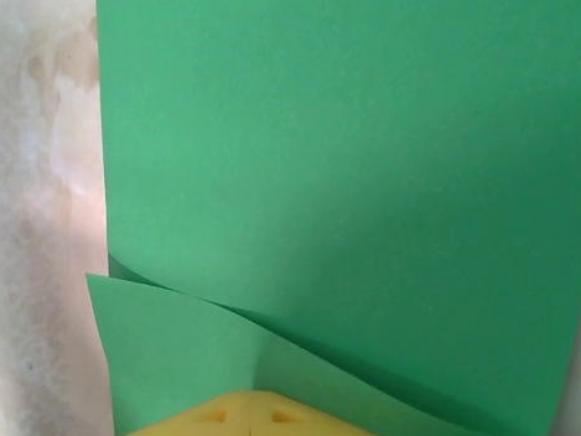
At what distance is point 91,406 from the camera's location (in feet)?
0.45

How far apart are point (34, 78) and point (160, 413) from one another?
0.10 meters

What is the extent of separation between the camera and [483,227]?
0.211ft

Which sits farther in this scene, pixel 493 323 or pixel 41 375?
pixel 41 375

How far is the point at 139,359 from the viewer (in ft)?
0.38

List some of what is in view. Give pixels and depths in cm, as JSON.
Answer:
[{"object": "sheet", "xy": [349, 154], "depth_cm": 7.5}]

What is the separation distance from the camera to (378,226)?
7.3cm

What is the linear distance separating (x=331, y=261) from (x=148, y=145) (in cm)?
5.1

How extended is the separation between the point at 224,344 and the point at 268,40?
5.7 centimetres

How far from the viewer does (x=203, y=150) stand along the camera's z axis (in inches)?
3.72

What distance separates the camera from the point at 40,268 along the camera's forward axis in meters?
0.15

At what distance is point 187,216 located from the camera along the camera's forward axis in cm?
10.0

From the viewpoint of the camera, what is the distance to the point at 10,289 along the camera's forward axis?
0.540 feet

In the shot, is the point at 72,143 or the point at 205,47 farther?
the point at 72,143

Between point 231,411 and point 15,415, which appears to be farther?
point 15,415

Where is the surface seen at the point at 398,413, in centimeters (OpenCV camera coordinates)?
(1.6, 2.9, 7.3)

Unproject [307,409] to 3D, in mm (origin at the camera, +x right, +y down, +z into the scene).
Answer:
(3, 32, 81)

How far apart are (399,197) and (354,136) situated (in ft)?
0.04
